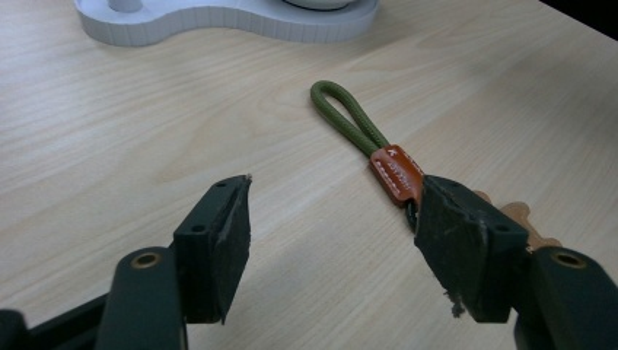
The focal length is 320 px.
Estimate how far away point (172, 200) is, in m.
0.147
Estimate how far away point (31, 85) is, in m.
0.171
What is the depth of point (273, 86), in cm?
20.8
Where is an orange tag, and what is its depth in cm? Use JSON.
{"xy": [397, 172], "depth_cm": 16.8}
